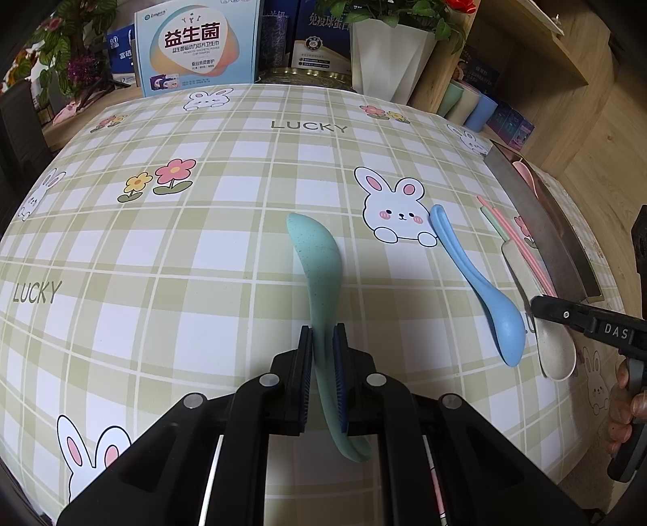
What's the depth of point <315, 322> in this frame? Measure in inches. About 5.0 in
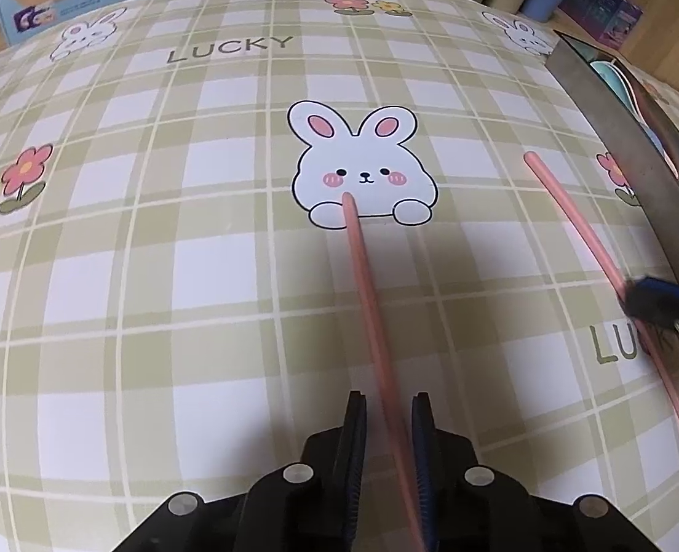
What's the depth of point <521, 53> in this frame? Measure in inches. About 11.7 in
